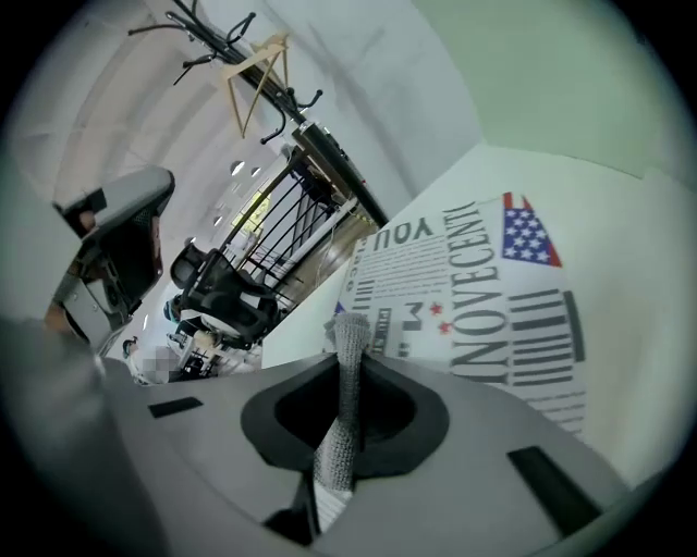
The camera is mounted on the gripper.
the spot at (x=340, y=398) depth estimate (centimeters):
7.0
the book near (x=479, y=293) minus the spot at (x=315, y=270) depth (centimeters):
-196.9
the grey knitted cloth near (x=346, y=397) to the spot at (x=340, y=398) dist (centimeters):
0.4
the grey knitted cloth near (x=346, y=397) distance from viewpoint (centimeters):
7.0
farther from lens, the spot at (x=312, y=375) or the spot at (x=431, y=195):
spot at (x=431, y=195)
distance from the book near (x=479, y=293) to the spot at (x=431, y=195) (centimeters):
18.3
